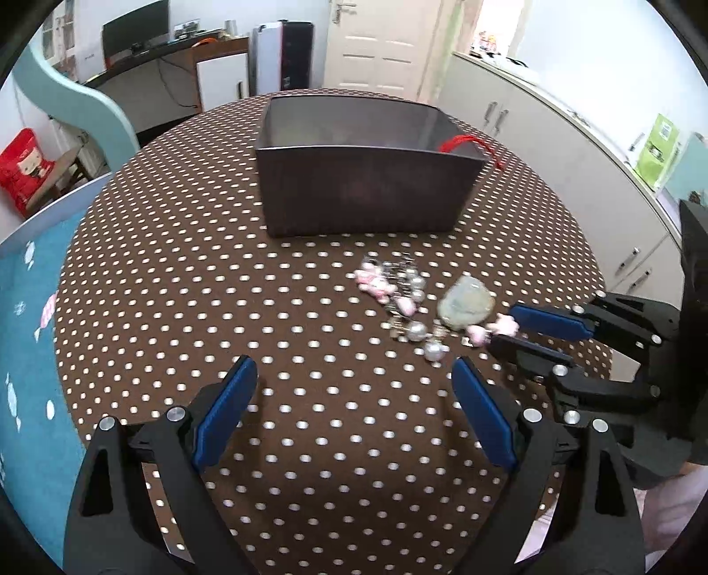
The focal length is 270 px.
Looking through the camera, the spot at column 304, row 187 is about 15.1 centimetres away.
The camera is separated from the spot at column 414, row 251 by 18.6 centimetres.
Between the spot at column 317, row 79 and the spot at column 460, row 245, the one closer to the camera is the spot at column 460, row 245.
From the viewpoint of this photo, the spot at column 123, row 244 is 15.8 centimetres away.
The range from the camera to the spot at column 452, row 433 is 12.2 centimetres.
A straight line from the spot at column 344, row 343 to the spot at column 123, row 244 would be 19.3 centimetres long.
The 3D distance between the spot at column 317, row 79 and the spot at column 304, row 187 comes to 216.5 centimetres.
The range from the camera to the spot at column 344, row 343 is 14.4 centimetres.
